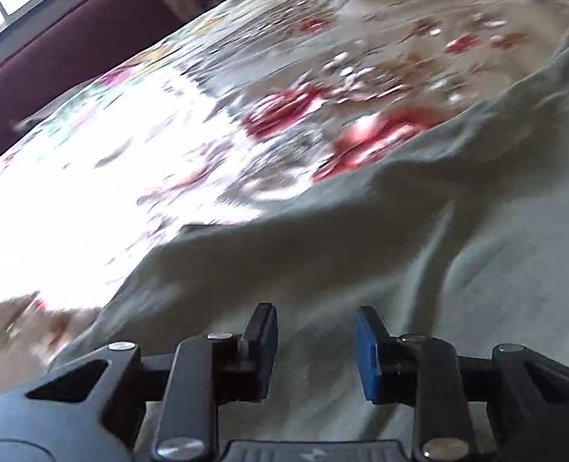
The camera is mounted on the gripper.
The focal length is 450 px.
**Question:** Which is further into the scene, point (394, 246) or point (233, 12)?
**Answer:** Between point (233, 12) and point (394, 246), the one that lies farther from the camera is point (233, 12).

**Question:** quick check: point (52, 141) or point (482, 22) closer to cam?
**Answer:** Between point (52, 141) and point (482, 22), the one that comes first in depth is point (482, 22).

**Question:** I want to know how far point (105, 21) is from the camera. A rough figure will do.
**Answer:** The distance between the lens and point (105, 21) is 74 in.

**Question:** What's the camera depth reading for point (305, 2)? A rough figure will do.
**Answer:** From where the picture was taken, point (305, 2) is about 29 in away.

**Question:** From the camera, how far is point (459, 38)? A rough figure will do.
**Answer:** Point (459, 38) has a depth from the camera of 15 in.

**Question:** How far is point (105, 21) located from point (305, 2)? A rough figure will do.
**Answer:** The segment joining point (105, 21) and point (305, 2) has a length of 62 in.

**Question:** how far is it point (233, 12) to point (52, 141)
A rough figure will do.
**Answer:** distance from point (233, 12) to point (52, 141) is roughly 19 in

